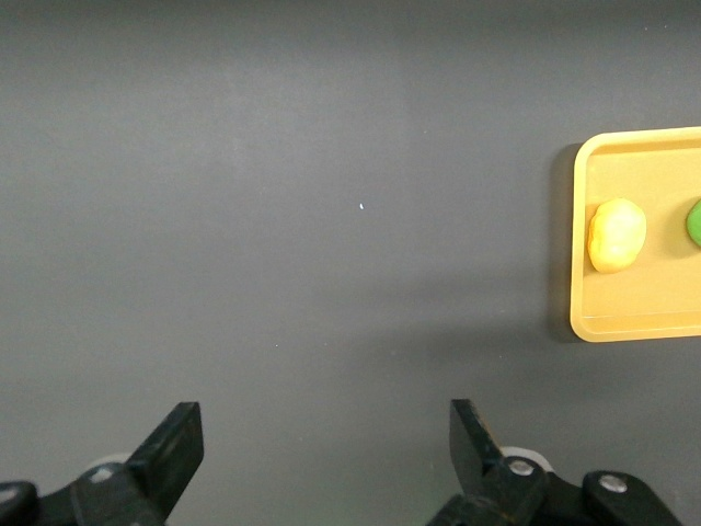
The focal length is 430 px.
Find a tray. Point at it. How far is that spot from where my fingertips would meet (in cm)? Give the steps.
Where the fingertips would meet: pixel (327, 428), depth ~ 16.4 cm
Tray: pixel (648, 300), depth ~ 55.4 cm
Forward = object depth - fingertip depth = 55.4 - 16.4 = 39.0 cm
Right of the fingertips ~ 39.9 cm
Down from the fingertips ~ -1.9 cm
Total distance = sqrt(forward**2 + right**2 + down**2) = sqrt(39.0**2 + 39.9**2 + (-1.9)**2) = 55.8 cm
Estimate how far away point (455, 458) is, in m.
0.144
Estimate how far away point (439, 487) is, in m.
0.604
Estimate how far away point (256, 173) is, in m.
0.531
